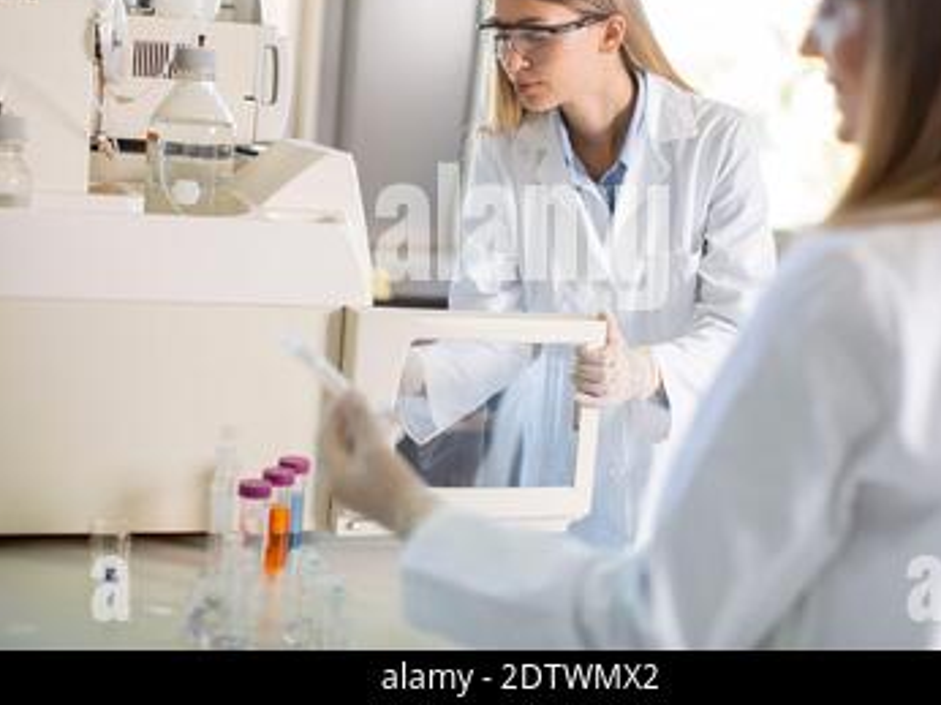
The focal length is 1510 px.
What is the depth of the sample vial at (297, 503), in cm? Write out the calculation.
Edges: (287, 454), (302, 540)
True size ≈ 8.0 cm
Size in pixels = √((302 - 287)² + (540 - 454)²) = 87 px
Distance = focal length × true size / size in pixels = 1510 × 8.0 / 87 = 138.9 cm
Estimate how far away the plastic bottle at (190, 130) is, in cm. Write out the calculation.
Edges: (193, 46), (189, 213)
True size ≈ 17.5 cm
Size in pixels = √((193 - 189)² + (213 - 46)²) = 167 px
Distance = focal length × true size / size in pixels = 1510 × 17.5 / 167 = 158.2 cm
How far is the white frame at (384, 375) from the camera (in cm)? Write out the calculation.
Edges: (317, 486), (593, 486)
True size ≈ 25.8 cm
Size in pixels = 593 - 317 = 276 px
Distance = focal length × true size / size in pixels = 1510 × 25.8 / 276 = 141.2 cm
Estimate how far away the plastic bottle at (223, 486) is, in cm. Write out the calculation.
Edges: (226, 426), (221, 541)
True size ≈ 10.6 cm
Size in pixels = √((226 - 221)² + (541 - 426)²) = 115 px
Distance = focal length × true size / size in pixels = 1510 × 10.6 / 115 = 139.2 cm
